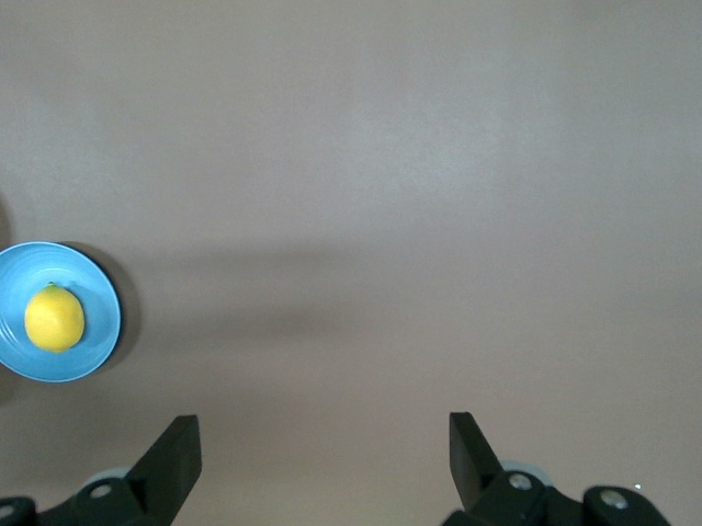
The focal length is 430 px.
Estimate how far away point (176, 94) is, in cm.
55.4
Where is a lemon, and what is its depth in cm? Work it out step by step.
Pixel: (55, 320)
Endpoints: (35, 295), (73, 345)
Apparent size = sqrt((73 - 35)^2 + (345 - 295)^2) = 63 px
Real size: about 7.9 cm
Distance = focal length * real size / apparent size = 430 * 7.9 / 63 = 53.9 cm
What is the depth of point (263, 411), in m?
0.619
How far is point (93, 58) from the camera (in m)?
0.548
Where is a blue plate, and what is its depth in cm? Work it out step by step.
Pixel: (30, 265)
Endpoints: (60, 244), (60, 381)
Apparent size = 381 - 244 = 137 px
Real size: about 19.4 cm
Distance = focal length * real size / apparent size = 430 * 19.4 / 137 = 60.9 cm
